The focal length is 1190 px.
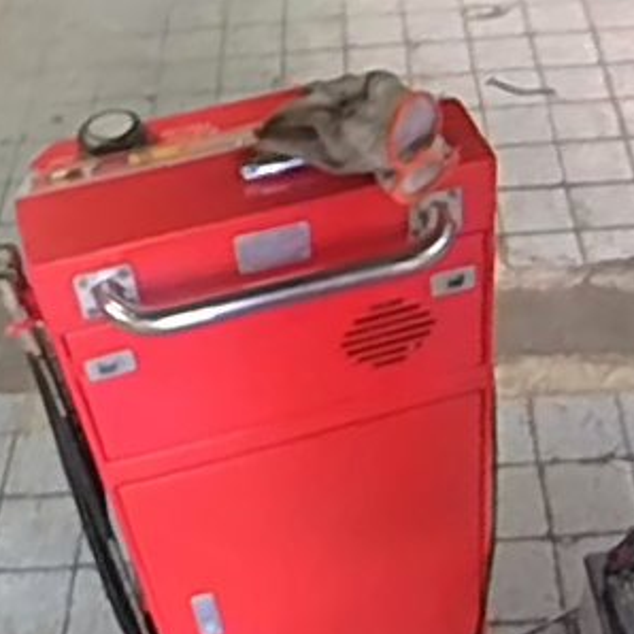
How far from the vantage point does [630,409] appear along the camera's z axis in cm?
200.7

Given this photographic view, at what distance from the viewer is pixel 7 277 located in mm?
1052

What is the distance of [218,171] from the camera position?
107.0 cm

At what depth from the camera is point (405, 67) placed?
282.7 cm

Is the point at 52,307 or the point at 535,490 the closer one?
the point at 52,307

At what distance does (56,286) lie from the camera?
102.0 cm

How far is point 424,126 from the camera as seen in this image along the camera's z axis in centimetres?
99.9

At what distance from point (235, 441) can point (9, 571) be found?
2.821 feet

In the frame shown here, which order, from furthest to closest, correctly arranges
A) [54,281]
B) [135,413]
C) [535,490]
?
[535,490] > [135,413] > [54,281]

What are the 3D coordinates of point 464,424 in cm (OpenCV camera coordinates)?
(16.2, 11.8, 129.2)

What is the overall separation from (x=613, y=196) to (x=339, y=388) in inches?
55.10

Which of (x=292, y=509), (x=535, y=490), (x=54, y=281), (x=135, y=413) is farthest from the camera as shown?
(x=535, y=490)

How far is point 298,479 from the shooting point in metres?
1.301

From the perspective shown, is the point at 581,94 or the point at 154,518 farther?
the point at 581,94

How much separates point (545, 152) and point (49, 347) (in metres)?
1.698

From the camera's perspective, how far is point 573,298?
7.310 feet

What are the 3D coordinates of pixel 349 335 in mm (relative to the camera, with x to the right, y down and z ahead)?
(32, 18, 1144)

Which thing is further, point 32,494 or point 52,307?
point 32,494

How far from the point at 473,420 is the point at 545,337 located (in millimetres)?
911

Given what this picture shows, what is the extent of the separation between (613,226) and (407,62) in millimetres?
752

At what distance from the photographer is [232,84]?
286.9 centimetres

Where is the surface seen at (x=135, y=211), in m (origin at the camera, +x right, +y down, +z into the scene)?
(-0.159, -0.091, 1.051)

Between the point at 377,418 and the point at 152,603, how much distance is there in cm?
34.7
